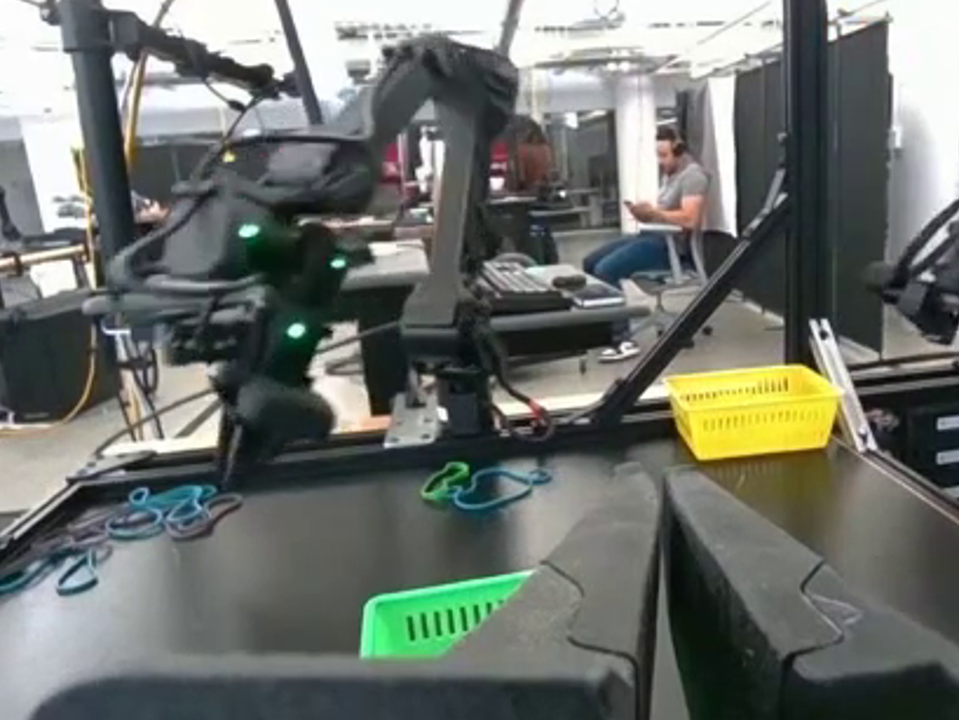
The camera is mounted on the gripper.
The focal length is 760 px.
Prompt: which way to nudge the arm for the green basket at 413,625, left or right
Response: left

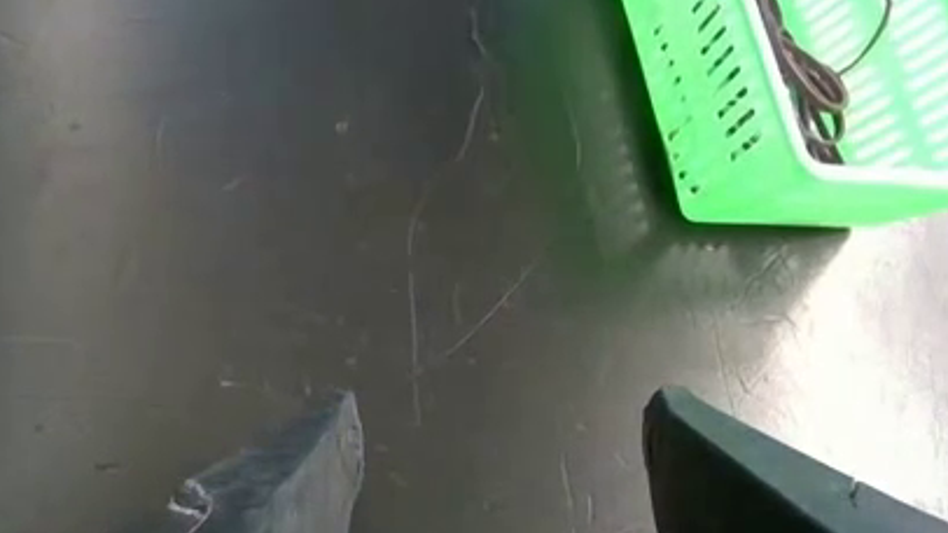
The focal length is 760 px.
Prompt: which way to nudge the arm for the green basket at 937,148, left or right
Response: right

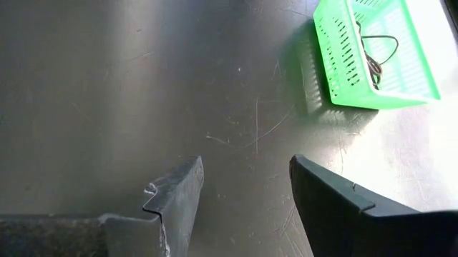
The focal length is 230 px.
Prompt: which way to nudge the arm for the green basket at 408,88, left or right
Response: right

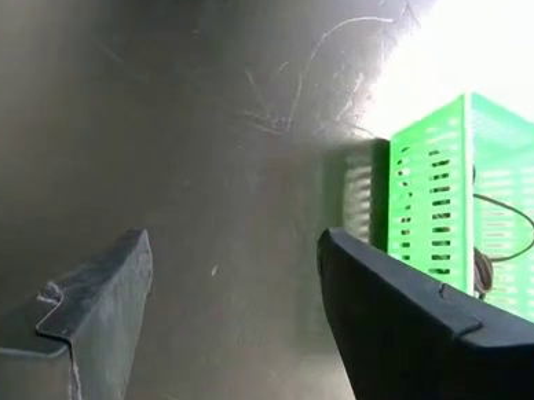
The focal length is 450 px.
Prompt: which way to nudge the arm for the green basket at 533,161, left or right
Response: right

